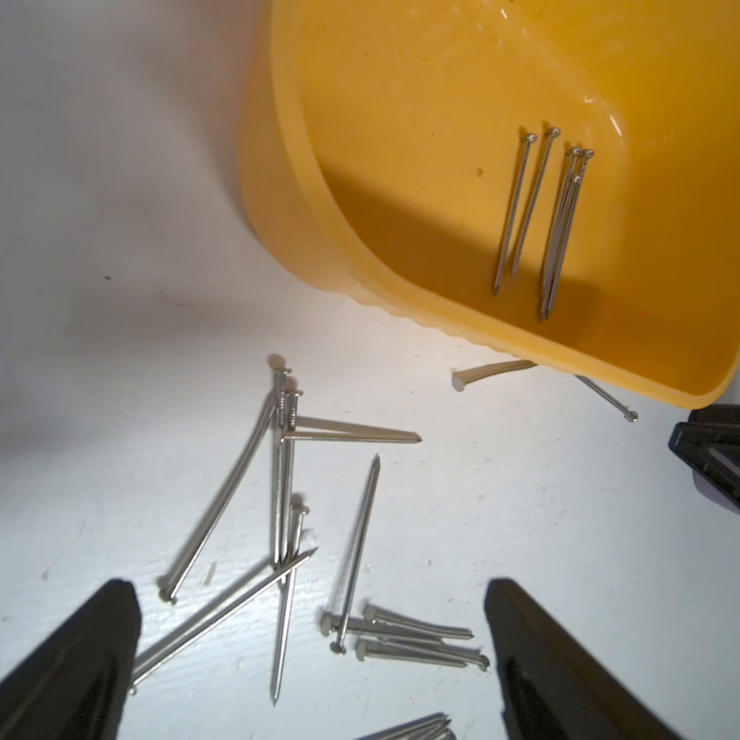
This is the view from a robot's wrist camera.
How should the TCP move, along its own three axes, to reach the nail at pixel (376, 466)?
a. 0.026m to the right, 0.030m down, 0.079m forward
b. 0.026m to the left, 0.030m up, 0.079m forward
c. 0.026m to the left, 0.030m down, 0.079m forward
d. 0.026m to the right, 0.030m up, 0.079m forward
a. 0.026m to the right, 0.030m down, 0.079m forward
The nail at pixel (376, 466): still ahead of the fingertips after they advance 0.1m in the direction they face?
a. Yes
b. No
b. No
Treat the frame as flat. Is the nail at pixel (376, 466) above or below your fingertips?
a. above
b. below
a. above
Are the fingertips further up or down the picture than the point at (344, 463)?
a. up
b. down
b. down
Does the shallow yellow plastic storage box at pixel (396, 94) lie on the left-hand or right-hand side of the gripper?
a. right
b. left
a. right
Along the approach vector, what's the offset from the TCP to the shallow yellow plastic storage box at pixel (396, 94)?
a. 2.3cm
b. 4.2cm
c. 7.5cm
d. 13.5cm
d. 13.5cm
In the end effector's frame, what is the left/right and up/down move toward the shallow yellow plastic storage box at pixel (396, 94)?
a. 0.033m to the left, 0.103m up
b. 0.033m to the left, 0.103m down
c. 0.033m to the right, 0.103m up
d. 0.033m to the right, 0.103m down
c. 0.033m to the right, 0.103m up
